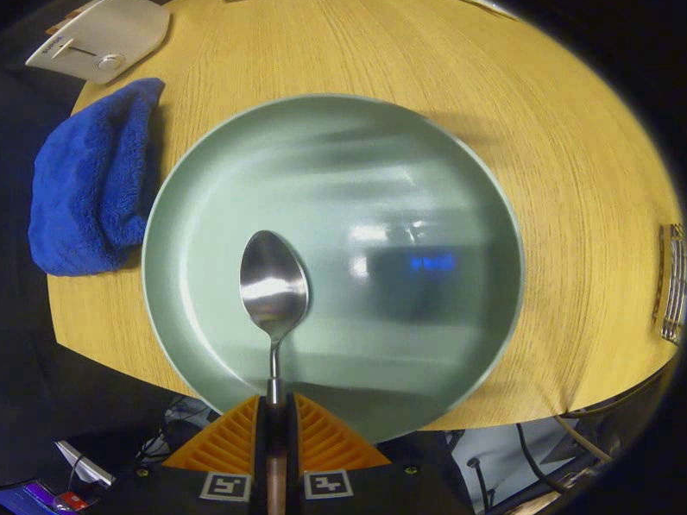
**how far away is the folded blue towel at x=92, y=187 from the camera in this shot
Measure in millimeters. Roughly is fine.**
126 millimeters

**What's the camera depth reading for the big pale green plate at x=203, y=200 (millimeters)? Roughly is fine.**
154 millimeters

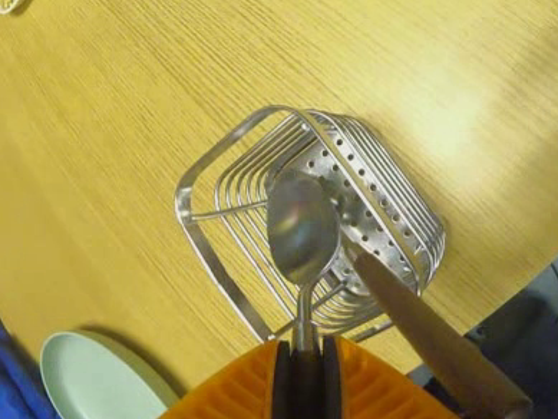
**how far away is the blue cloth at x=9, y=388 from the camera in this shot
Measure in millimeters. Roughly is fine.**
436 millimeters

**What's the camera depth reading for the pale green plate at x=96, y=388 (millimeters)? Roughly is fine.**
411 millimeters

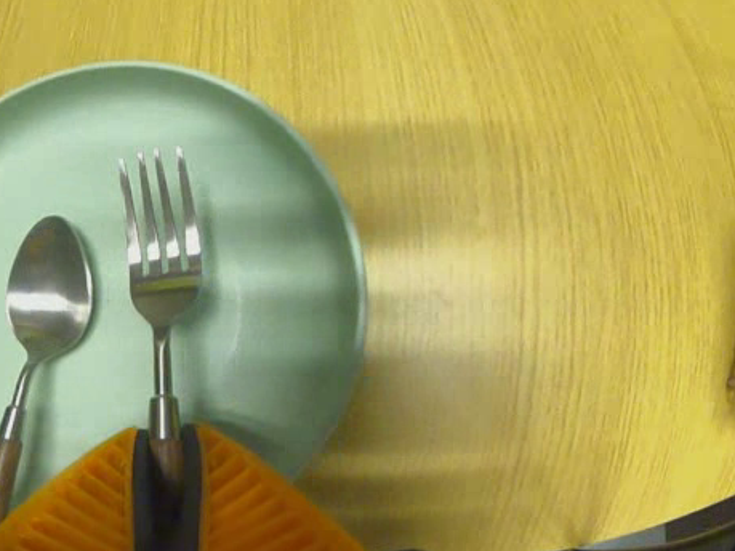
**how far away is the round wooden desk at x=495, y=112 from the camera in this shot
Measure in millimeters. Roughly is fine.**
210 millimeters

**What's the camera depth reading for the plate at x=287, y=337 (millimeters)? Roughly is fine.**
178 millimeters

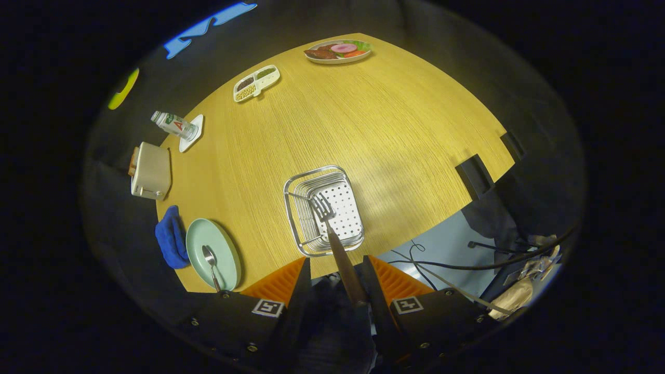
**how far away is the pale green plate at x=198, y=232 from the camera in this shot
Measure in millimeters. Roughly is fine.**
309 millimeters

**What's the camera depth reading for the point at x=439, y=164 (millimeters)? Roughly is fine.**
256 millimeters

